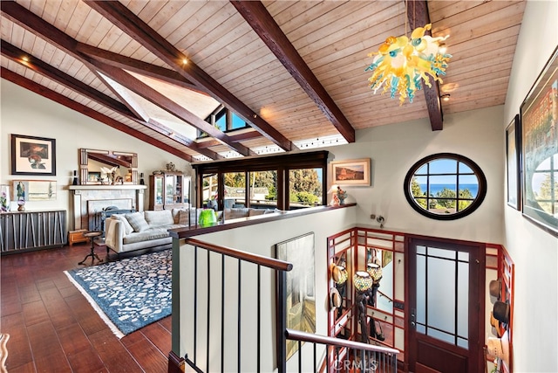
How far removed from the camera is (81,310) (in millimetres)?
2744

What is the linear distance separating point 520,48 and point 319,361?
4644mm

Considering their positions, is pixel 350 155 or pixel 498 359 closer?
pixel 498 359

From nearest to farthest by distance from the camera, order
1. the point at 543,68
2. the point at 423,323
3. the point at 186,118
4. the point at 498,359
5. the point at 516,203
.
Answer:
the point at 543,68 → the point at 516,203 → the point at 498,359 → the point at 423,323 → the point at 186,118

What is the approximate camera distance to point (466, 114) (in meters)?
3.57

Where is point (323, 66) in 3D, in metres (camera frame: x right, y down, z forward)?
(0.61, -1.62, 3.15)

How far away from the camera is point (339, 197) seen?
14.6ft

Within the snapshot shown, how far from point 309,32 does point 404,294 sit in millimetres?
4407

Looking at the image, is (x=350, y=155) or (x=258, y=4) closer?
(x=258, y=4)

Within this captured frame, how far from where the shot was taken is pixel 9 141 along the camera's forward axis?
530 centimetres

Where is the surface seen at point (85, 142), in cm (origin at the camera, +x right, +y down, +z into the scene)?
(-529, -119, 634)

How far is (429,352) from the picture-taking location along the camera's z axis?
12.8ft

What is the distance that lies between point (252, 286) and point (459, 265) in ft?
11.3

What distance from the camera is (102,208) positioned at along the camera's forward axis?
6.52 m

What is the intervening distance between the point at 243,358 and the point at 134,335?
3.70 feet

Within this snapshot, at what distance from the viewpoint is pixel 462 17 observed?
2.27 meters

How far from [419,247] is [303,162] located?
9.38 feet

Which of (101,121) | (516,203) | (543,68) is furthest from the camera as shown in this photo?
(101,121)

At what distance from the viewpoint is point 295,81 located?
3.54 meters

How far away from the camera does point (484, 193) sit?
349 cm

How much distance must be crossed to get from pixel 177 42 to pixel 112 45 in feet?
4.39

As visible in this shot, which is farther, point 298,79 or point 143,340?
point 298,79

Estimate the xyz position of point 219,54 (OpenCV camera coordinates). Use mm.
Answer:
(-819, -1806, 3189)
